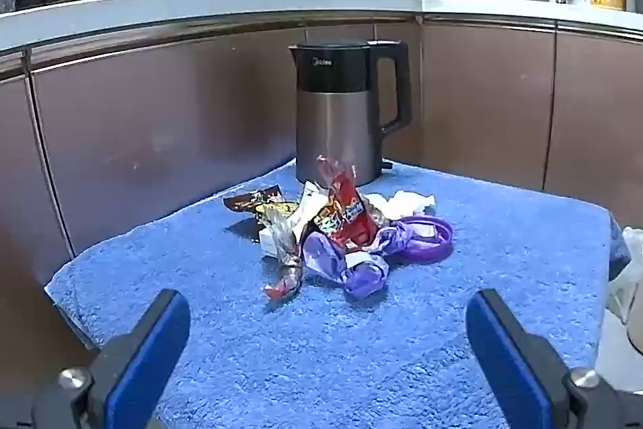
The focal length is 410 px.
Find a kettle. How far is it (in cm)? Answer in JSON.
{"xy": [339, 126], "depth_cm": 66.7}
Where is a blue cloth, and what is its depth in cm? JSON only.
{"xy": [358, 415], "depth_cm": 27.7}
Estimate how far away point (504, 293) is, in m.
0.399
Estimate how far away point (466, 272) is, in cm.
44.4
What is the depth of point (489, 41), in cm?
116.1
